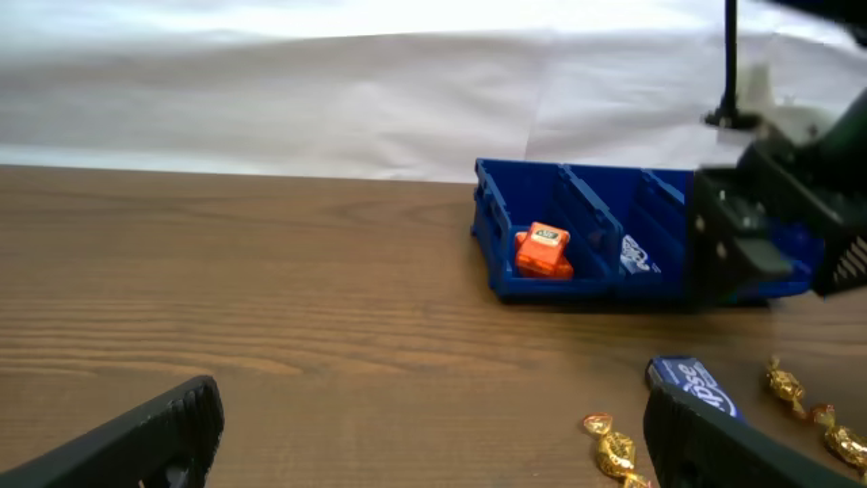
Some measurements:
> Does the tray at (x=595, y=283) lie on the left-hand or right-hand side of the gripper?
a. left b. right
b
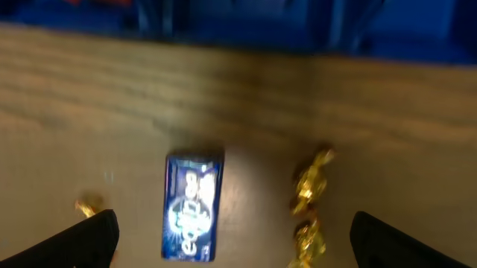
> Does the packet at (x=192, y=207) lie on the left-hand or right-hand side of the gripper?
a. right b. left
b
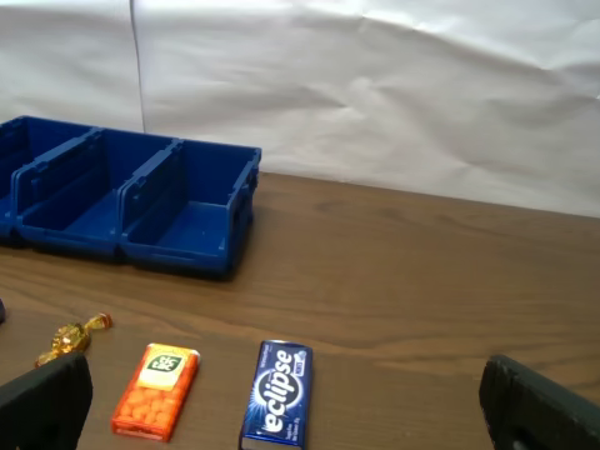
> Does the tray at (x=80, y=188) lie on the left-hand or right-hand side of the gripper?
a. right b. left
b
